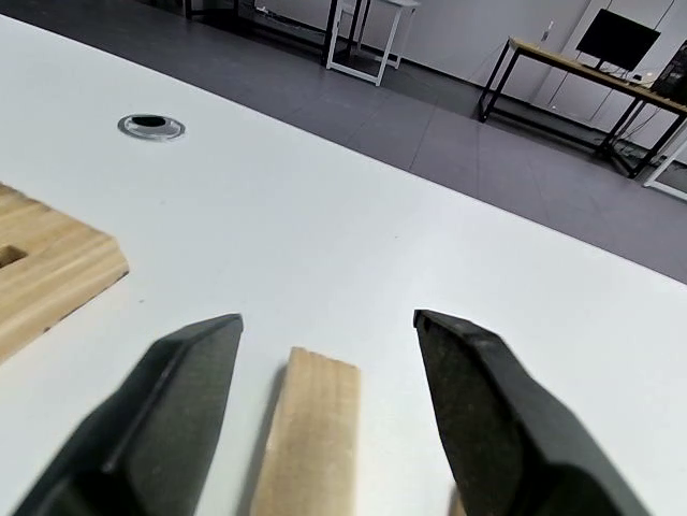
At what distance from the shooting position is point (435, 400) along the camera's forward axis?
0.087 m

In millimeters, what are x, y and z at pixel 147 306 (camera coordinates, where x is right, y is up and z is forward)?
(-103, -14, 173)

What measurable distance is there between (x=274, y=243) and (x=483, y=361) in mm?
184

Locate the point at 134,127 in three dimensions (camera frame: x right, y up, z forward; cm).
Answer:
(-17.8, 13.3, 28.3)

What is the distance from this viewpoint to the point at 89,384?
0.142 metres

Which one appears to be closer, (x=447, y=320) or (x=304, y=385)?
(x=447, y=320)

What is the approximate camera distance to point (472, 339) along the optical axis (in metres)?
0.071

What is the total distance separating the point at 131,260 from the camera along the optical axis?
19.1 centimetres

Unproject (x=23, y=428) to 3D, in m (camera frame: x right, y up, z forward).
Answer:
(-0.125, -0.058, 0.125)

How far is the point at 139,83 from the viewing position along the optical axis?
1.107 ft

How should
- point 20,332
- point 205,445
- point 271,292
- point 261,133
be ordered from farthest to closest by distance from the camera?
point 261,133, point 271,292, point 20,332, point 205,445

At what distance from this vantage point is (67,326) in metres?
0.156

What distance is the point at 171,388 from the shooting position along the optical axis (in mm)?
61

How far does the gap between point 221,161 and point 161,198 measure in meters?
0.068

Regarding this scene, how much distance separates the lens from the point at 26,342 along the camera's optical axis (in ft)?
0.473

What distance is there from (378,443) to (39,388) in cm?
14.7

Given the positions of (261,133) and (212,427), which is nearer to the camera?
(212,427)

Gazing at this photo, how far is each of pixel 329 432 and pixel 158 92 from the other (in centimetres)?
37.0

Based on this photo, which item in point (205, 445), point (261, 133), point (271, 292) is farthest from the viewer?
point (261, 133)

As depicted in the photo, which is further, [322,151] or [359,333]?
[322,151]

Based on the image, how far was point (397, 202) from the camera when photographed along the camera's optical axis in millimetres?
296

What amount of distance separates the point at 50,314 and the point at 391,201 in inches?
9.72

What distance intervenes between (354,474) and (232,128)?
0.315 meters
